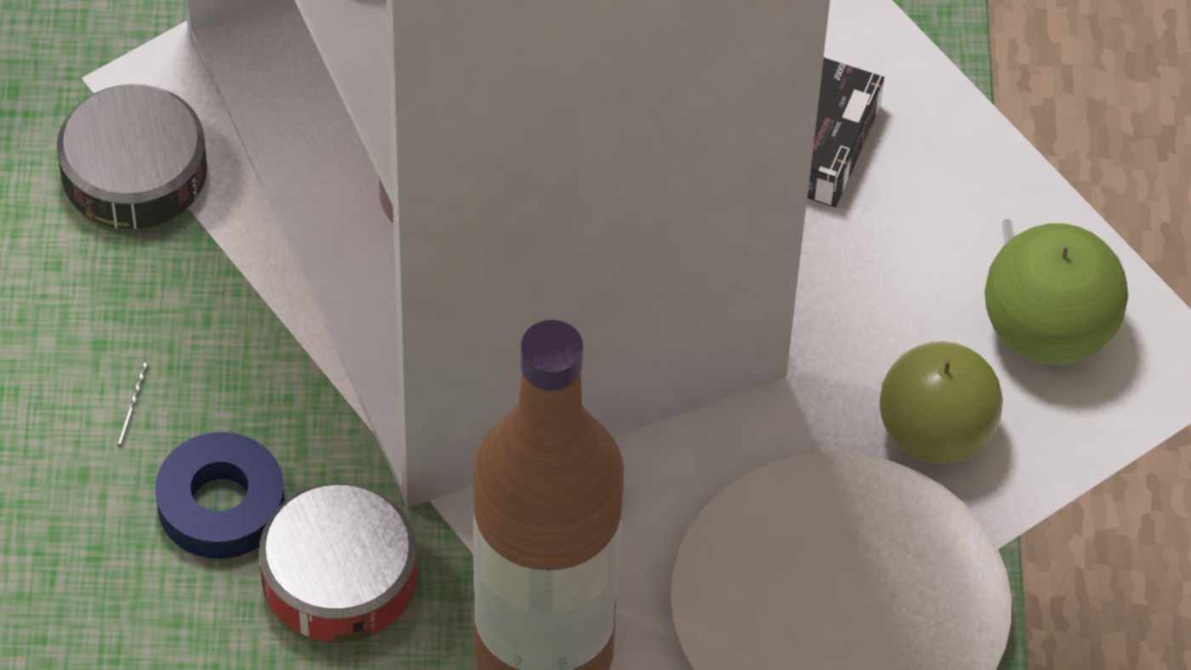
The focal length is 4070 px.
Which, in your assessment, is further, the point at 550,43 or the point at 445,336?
the point at 445,336

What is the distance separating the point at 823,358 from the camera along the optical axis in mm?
2320

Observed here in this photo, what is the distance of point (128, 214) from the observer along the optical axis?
7.677ft

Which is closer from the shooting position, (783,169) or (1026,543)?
(783,169)

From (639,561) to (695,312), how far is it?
14.4 cm

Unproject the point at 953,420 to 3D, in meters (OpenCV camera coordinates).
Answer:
(0.196, 0.047, 2.236)

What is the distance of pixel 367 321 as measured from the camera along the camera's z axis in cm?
231.7

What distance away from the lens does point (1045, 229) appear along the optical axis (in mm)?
2289

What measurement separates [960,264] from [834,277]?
0.074m

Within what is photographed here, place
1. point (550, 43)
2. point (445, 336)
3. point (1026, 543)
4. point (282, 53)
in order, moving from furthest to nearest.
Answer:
point (1026, 543), point (282, 53), point (445, 336), point (550, 43)

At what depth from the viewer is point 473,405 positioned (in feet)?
7.215

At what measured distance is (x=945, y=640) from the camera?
2213 millimetres

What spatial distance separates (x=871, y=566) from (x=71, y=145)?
52.2 centimetres

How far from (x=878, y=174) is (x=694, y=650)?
34.7 centimetres

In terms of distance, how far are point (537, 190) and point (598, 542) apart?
0.592 ft

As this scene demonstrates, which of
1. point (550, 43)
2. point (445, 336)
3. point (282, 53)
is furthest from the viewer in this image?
point (282, 53)

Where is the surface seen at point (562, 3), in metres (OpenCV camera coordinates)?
(-0.016, -0.157, 1.933)

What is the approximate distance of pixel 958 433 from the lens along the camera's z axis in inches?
88.16

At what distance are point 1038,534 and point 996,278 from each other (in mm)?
1043

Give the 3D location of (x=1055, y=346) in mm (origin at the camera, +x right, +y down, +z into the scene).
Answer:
(257, 6, 2276)

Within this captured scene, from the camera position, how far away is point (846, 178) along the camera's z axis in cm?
237.6

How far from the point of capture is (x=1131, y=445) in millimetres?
2293
